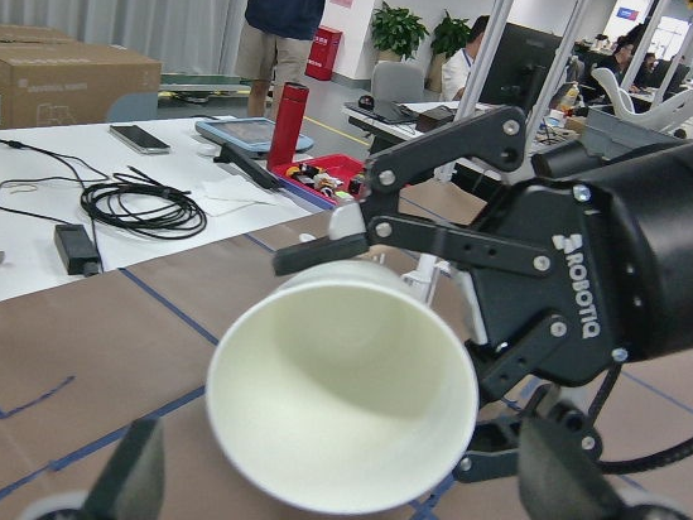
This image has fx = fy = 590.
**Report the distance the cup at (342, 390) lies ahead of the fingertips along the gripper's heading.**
7.5cm

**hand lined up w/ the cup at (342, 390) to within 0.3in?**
No

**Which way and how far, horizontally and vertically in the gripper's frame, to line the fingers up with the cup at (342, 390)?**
0.3cm right, 2.1cm down

